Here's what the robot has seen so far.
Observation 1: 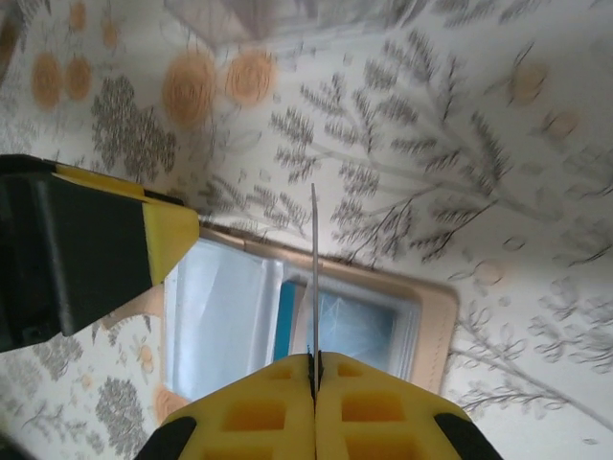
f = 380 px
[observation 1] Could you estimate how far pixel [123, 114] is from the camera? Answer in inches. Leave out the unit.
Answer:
9.1
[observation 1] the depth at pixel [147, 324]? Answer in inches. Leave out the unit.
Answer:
9.4
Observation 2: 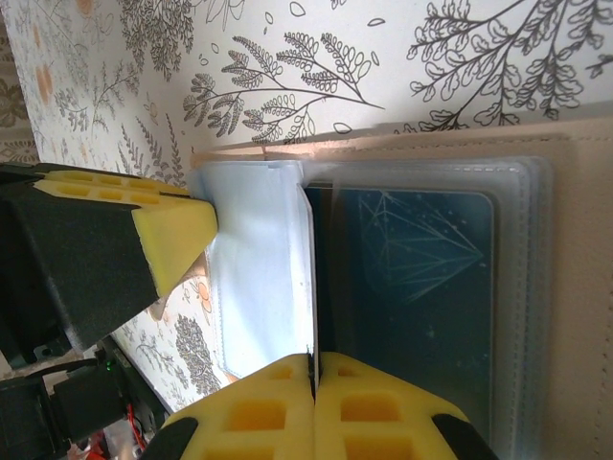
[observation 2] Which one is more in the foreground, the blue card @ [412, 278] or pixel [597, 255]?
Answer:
pixel [597, 255]
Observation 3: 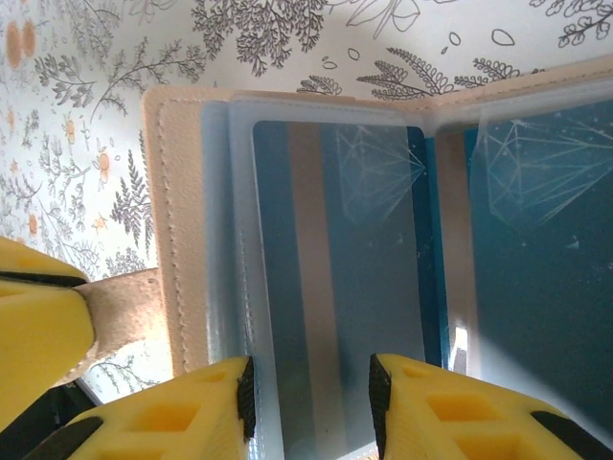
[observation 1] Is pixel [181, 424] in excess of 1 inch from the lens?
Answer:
yep
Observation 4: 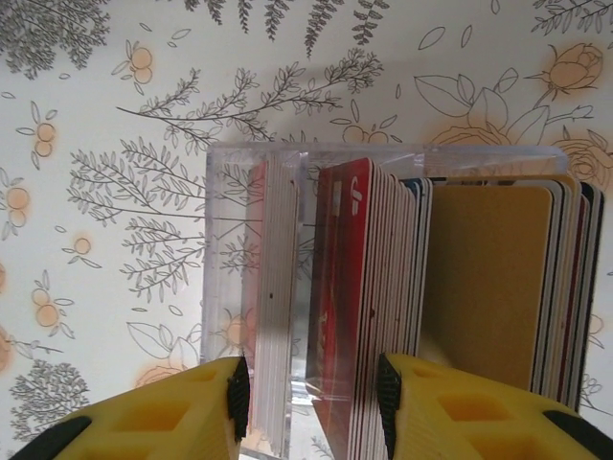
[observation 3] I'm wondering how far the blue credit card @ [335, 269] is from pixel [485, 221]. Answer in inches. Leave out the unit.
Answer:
1.7
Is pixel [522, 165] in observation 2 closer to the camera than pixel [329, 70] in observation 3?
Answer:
yep
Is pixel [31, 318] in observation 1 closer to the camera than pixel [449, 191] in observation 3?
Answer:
nope
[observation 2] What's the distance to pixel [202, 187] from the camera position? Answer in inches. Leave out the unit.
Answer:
6.5
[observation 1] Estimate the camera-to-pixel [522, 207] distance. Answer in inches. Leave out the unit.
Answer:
5.1
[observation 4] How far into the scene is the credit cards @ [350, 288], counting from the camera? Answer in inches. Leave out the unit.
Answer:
3.9
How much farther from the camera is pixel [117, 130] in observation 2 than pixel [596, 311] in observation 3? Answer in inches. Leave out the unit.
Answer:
6.3
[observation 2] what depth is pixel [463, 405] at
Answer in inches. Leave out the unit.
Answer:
3.6
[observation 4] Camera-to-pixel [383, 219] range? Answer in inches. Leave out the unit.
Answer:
3.6
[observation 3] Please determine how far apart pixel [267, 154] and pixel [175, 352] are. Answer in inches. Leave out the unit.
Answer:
2.0
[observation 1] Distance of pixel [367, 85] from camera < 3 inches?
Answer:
nope
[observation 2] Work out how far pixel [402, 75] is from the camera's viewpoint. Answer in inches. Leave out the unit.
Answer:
3.4
